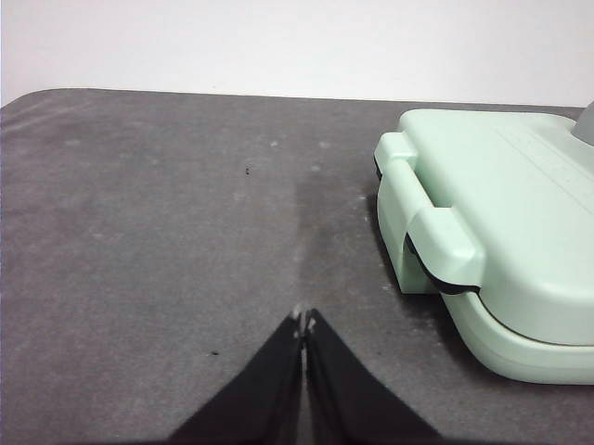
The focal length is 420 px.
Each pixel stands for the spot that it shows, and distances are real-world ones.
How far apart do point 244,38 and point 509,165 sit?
1.612ft

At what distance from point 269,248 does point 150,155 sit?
222 mm

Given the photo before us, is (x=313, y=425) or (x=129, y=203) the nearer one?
(x=313, y=425)

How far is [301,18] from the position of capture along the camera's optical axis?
0.64m

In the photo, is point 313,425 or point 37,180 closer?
point 313,425

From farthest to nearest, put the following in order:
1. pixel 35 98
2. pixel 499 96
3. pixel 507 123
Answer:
pixel 499 96, pixel 35 98, pixel 507 123

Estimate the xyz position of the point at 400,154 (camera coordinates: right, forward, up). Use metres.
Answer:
(0.074, 0.322, 0.052)

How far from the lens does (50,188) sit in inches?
15.95

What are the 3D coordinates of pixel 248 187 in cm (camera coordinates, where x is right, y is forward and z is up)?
(-5.7, 42.9, 3.6)

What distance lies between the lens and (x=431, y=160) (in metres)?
0.30

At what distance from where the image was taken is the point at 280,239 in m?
0.36

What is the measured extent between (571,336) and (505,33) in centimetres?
61.4

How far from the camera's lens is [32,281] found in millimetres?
298

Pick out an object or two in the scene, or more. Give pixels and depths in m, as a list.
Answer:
- appliance (492, 233): 0.221 m

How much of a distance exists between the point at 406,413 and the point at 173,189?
380 mm

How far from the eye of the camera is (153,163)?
462mm

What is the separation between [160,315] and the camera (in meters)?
0.28

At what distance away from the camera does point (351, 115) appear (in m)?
0.63
